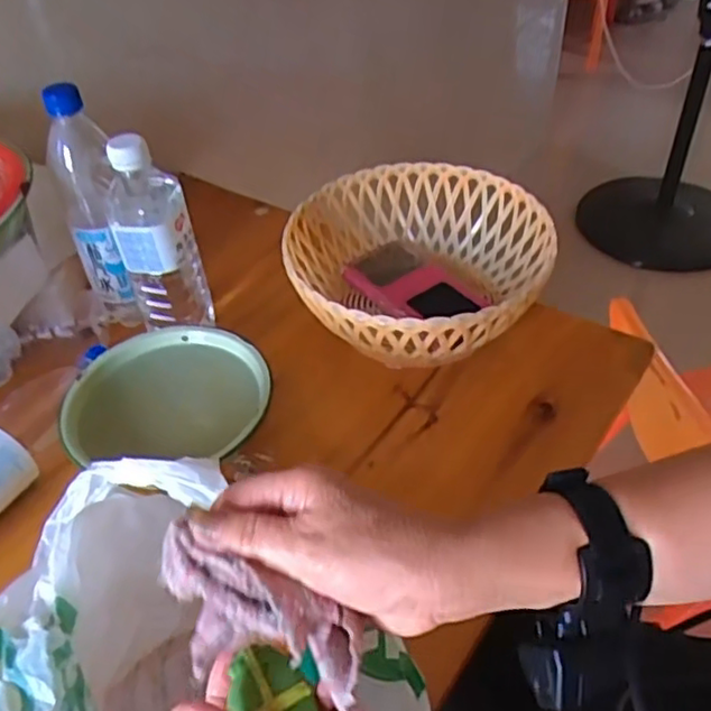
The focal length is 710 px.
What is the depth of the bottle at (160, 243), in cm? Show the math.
Opposite edges: (124, 133), (179, 324)
Actual span ≈ 18.3 cm
Span in the image = √((179 − 124)² + (324 − 133)²) = 199 px
Depth = focal length × actual span ÷ span in the image = 710 × 18.3 ÷ 199 = 65.3 cm
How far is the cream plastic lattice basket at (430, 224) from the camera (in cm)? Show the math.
Opposite edges: (282, 263), (555, 263)
Actual span ≈ 26.9 cm
Span in the image = 555 − 282 = 273 px
Depth = focal length × actual span ÷ span in the image = 710 × 26.9 ÷ 273 = 70.0 cm
